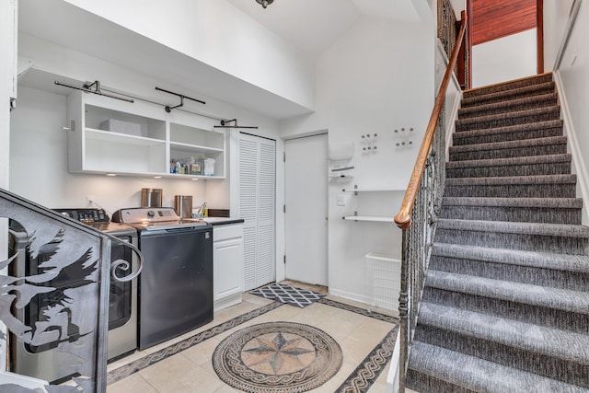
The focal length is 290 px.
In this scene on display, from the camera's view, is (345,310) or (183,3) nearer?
(183,3)

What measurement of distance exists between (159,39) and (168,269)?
6.00 ft

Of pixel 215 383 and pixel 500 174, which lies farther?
pixel 500 174

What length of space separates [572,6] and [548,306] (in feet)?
8.15

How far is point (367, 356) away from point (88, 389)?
1.85 metres

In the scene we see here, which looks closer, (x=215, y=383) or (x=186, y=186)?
(x=215, y=383)

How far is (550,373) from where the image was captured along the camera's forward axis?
1504mm

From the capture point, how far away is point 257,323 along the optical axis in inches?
111

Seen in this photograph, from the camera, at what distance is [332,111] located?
12.0ft

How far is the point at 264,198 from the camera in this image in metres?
4.02

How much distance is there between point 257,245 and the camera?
3.93m

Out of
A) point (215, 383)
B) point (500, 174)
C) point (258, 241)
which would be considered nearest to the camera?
point (215, 383)

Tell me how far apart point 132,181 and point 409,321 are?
282 cm

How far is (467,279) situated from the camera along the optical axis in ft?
6.38

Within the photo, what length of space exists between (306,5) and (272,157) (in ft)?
6.11

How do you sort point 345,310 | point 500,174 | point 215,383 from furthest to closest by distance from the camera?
point 345,310 → point 500,174 → point 215,383

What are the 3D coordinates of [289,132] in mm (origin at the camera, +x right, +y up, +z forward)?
(-71, 907, 4105)

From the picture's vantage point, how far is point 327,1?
3061mm

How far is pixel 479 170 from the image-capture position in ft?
9.04

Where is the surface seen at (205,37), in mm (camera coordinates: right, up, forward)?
(-747, 1339, 2453)

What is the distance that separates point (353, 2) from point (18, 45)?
2982 mm

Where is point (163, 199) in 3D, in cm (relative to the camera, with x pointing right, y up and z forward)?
(-147, -3, 326)

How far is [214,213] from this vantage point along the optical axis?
3.62m
